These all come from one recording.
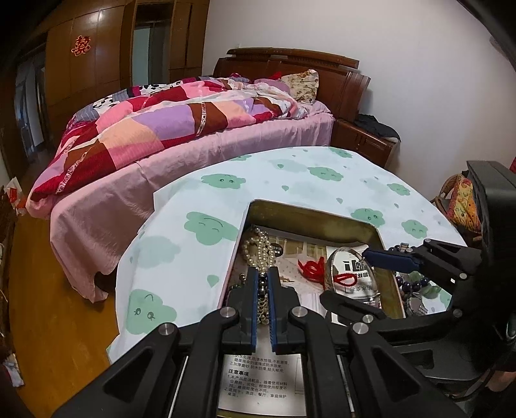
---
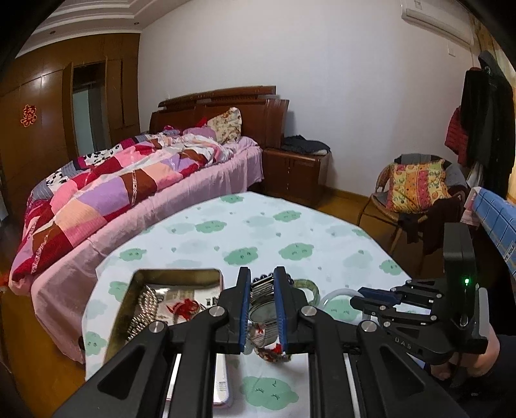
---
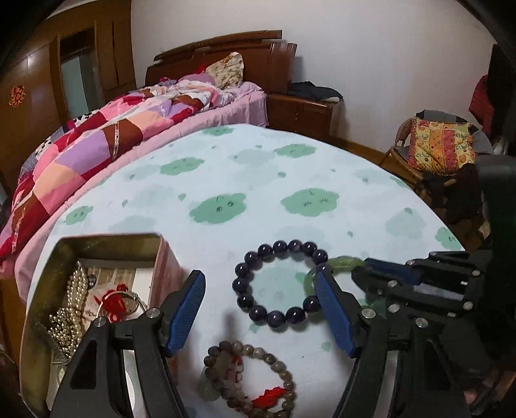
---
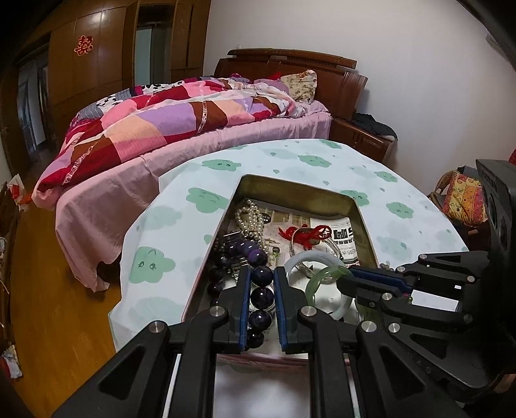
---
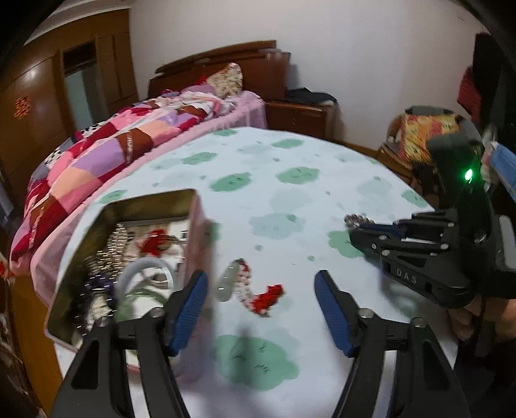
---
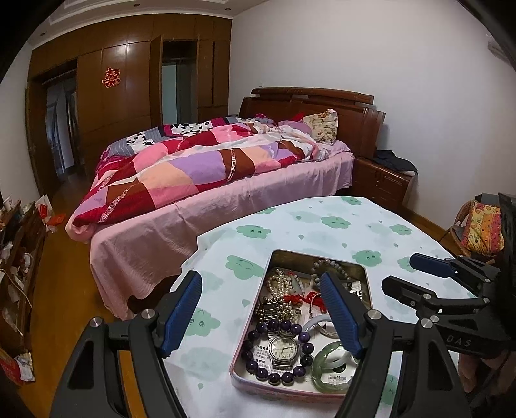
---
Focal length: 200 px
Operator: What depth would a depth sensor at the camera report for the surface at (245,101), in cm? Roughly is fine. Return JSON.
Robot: {"value_cm": 255}
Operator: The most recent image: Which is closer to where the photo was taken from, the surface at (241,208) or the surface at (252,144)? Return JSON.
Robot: {"value": "surface at (241,208)"}
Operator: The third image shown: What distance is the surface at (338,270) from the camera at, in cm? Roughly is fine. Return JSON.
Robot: {"value_cm": 16}
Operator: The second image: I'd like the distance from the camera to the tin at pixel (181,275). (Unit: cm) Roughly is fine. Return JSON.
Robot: {"value_cm": 28}
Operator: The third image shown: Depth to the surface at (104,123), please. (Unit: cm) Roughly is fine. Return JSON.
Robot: {"value_cm": 71}
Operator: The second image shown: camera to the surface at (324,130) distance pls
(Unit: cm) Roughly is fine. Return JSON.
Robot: {"value_cm": 166}
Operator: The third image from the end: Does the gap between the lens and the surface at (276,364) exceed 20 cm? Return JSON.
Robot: {"value": false}
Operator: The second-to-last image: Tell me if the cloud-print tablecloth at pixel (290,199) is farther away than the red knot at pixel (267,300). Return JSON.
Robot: {"value": true}
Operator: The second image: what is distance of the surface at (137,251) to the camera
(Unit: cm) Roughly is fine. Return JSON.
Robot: {"value_cm": 36}
